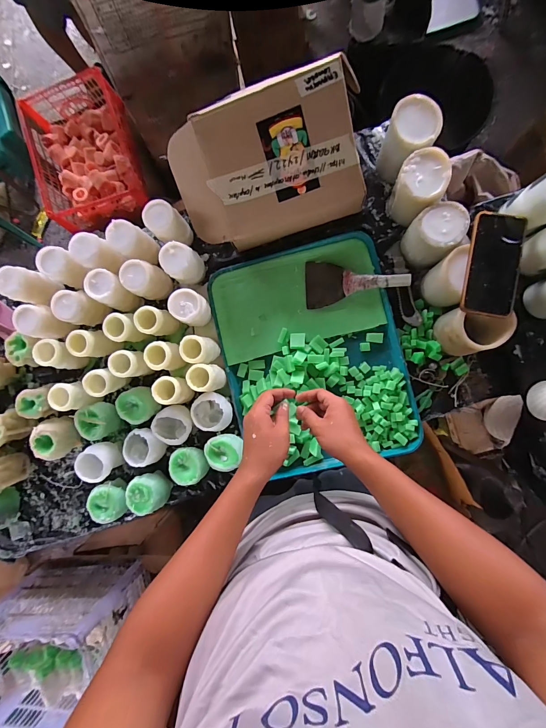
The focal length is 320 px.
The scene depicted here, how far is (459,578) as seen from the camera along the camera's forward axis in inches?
14.24

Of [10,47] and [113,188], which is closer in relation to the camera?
[113,188]

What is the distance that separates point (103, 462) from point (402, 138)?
2.549 feet

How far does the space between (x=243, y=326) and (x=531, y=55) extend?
1592mm

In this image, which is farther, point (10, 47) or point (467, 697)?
point (10, 47)

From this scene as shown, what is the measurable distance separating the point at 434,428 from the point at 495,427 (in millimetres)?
262

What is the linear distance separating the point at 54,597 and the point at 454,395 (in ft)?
3.619

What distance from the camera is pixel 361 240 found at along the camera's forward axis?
2.052ft

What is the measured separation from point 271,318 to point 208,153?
0.998 feet

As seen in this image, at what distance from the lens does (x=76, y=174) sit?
3.618ft

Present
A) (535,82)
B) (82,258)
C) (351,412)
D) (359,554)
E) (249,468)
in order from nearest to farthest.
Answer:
1. (359,554)
2. (249,468)
3. (351,412)
4. (82,258)
5. (535,82)

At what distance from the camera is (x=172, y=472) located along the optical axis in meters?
0.611

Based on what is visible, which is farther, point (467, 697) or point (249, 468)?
point (249, 468)

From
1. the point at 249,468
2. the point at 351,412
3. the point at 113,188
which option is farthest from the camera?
the point at 113,188

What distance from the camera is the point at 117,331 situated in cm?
59.7

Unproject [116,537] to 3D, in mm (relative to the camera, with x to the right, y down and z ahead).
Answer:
(-550, 610, 1123)

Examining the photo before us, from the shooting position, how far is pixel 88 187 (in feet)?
3.489

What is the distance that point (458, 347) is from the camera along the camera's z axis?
1.791 feet

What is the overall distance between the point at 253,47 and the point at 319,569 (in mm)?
1492

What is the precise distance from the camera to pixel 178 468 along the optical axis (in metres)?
0.610

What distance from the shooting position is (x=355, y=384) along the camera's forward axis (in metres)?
0.630

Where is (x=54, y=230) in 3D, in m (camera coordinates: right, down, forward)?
(-1.000, -0.611, 1.465)

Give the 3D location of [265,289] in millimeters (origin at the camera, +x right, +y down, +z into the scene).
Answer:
(-16, -151, 648)
